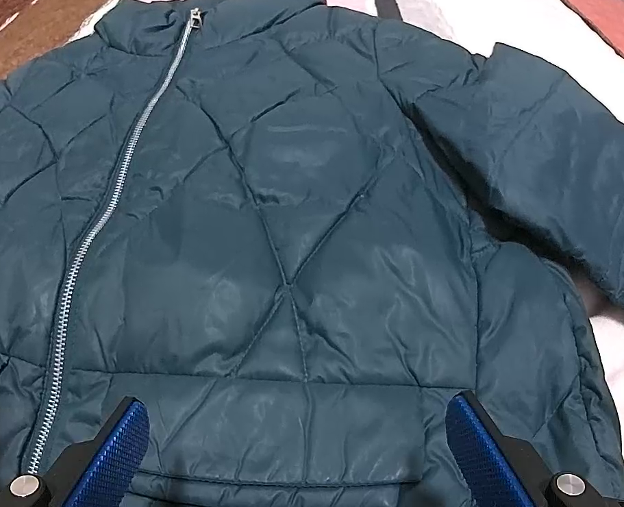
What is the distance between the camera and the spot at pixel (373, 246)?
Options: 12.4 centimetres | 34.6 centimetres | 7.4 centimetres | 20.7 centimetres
20.7 centimetres
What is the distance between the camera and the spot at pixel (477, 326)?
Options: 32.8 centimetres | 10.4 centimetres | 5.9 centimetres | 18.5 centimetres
18.5 centimetres
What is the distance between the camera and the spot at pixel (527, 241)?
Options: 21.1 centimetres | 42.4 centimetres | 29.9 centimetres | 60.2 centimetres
21.1 centimetres
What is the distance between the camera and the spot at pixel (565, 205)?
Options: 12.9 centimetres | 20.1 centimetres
20.1 centimetres
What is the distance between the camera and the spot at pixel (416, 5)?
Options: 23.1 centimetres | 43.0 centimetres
43.0 centimetres
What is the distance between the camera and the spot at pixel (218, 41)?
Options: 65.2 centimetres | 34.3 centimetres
34.3 centimetres
